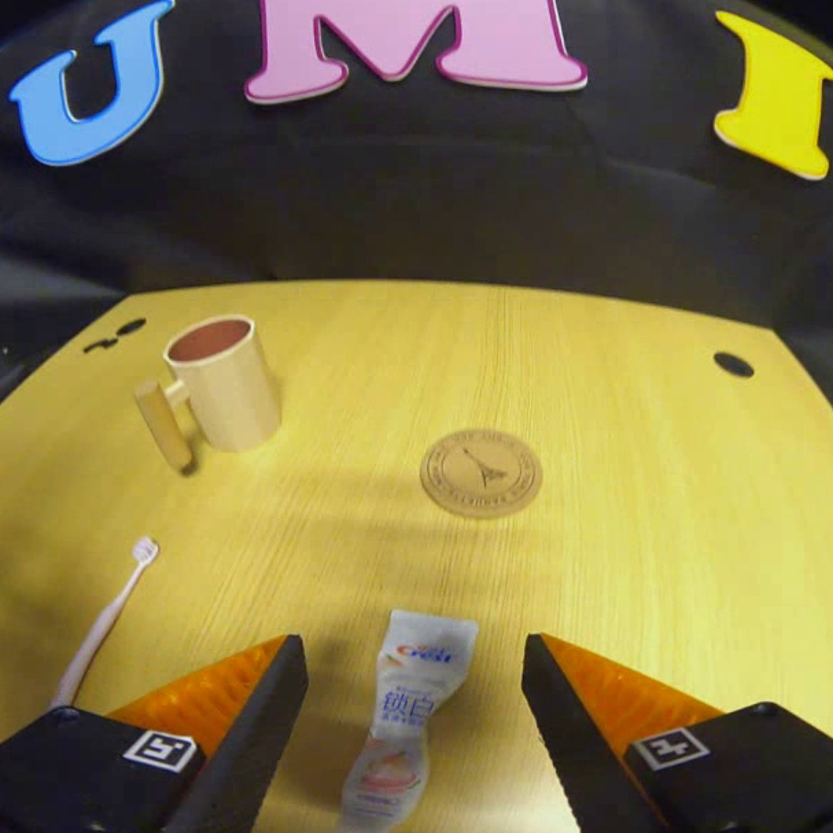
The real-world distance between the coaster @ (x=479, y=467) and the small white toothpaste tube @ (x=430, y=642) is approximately 15.6 cm.
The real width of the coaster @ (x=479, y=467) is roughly 8.7 cm.
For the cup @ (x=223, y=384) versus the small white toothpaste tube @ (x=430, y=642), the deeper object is the cup.
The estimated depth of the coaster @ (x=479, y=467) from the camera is 32.1 cm.
